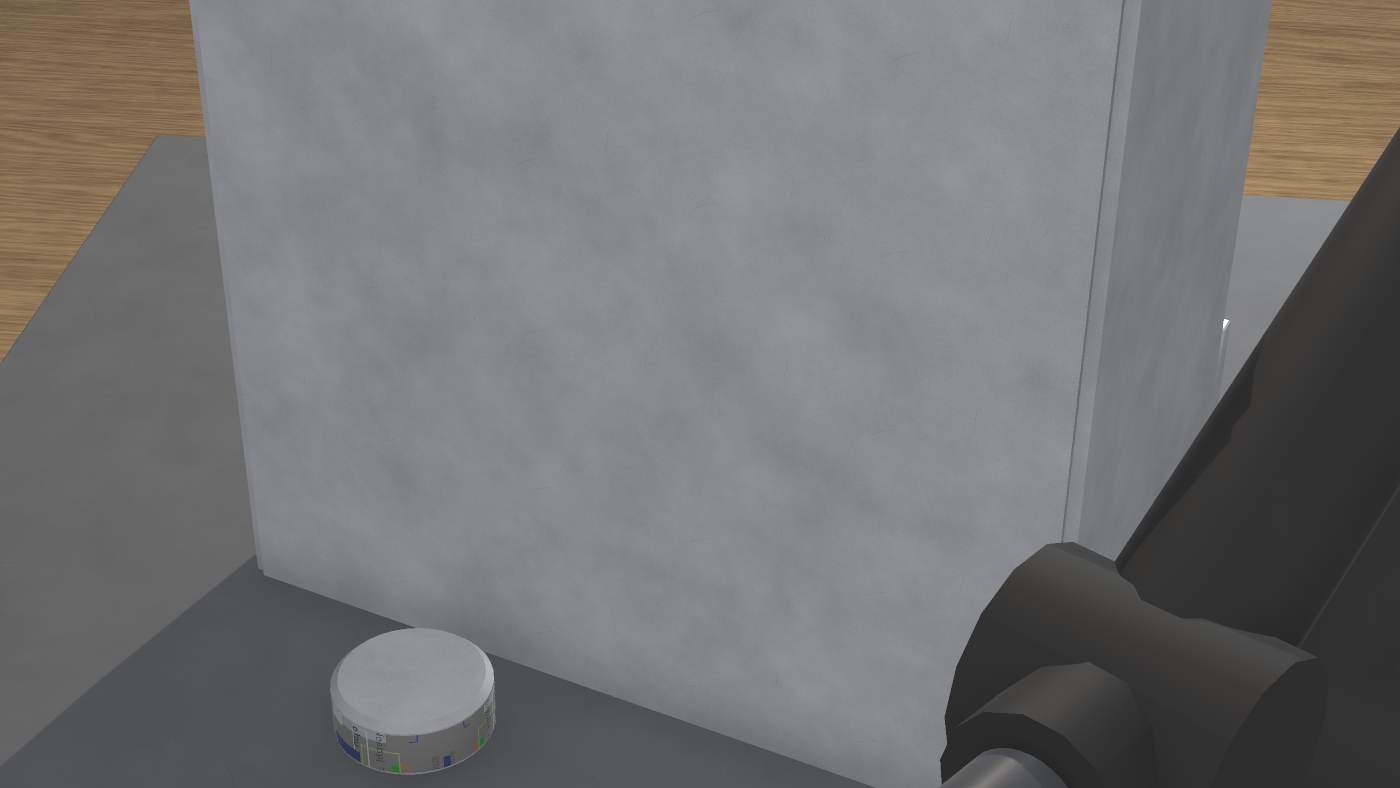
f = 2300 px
The can at (413, 701) appears at a camera distance of 1.2 m.
The spot at pixel (482, 706) appears at a camera distance of 1.2 m.
The spot at pixel (279, 432) appears at a camera distance of 1.3 m.
The spot at pixel (257, 507) appears at a camera distance of 1.3 m.
The spot at pixel (399, 612) appears at a camera distance of 1.3 m.
The spot at pixel (597, 644) appears at a camera distance of 1.2 m.
